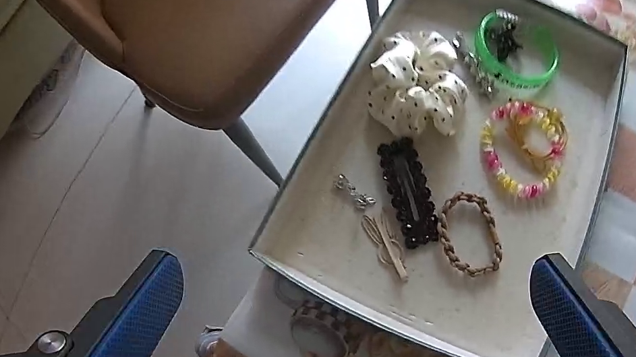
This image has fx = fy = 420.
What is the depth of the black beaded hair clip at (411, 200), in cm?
30.9
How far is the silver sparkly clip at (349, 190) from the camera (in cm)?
30.8
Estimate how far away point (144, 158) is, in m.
0.97
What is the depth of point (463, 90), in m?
0.32
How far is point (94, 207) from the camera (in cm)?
92.3
